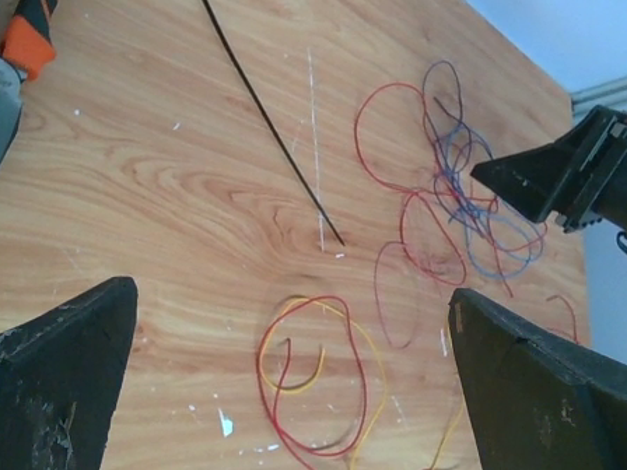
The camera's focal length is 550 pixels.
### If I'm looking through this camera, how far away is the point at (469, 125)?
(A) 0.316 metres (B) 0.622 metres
B

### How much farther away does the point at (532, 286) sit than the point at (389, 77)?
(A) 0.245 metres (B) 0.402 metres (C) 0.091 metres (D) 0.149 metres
D

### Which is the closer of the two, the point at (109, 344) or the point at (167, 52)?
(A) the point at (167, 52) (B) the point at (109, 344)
B

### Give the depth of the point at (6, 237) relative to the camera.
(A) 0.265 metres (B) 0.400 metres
A

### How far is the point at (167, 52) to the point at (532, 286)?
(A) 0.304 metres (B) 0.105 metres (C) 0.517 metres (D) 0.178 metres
C

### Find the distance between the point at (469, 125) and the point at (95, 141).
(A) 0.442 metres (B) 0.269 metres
A

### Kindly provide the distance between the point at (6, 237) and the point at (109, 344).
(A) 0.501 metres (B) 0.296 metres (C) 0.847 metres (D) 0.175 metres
D

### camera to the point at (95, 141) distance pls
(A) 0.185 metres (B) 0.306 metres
B

